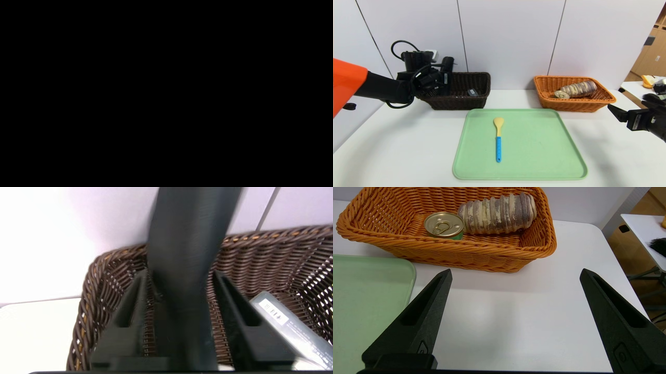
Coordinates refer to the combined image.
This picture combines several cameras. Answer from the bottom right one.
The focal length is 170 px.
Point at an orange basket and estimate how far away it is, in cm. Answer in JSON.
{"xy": [541, 246], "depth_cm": 23.5}
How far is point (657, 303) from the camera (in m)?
1.267
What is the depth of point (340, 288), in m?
0.257
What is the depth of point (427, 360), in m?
0.061
